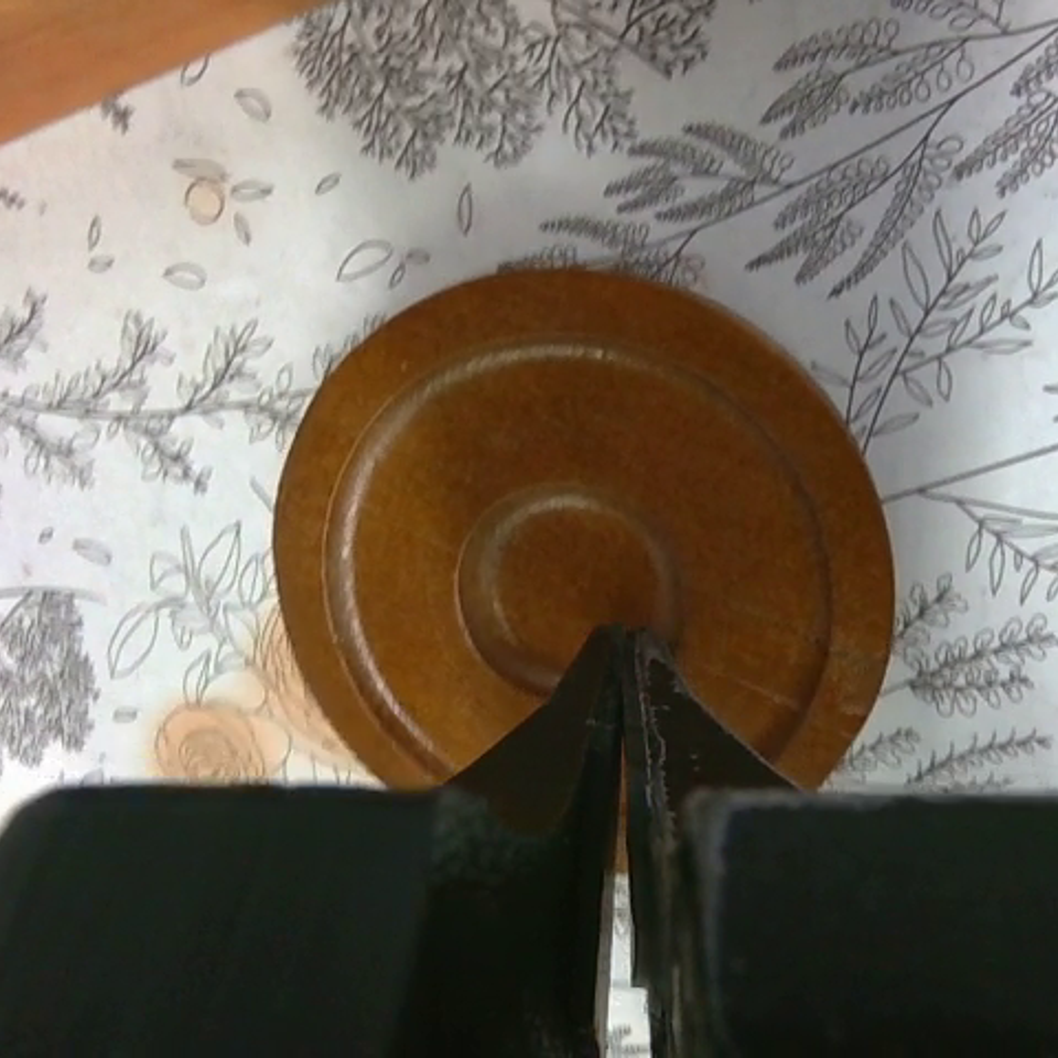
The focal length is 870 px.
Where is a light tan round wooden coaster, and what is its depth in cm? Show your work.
Pixel: (556, 452)
Endpoints: (276, 529), (884, 529)
Span in pixels = 884 - 276 = 608 px
Real span ~ 10.5 cm
Depth = focal length * real span / span in pixels = 870 * 10.5 / 608 = 15.0 cm
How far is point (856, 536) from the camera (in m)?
0.136
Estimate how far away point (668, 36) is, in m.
0.132
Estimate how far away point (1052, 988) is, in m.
0.030
